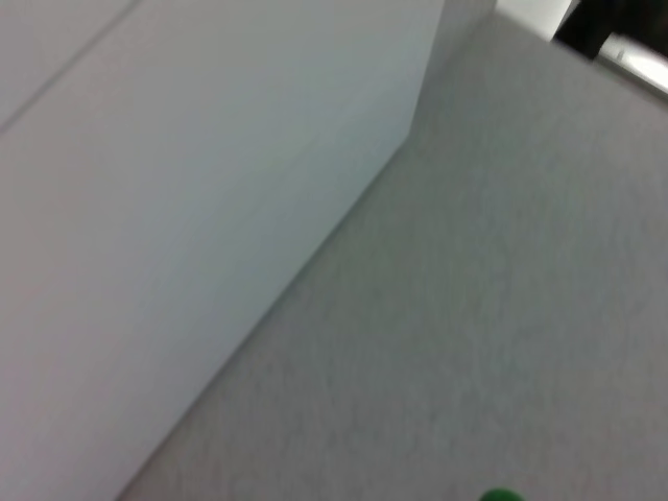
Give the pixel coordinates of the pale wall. (188, 209)
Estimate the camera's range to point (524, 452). 81.1 centimetres
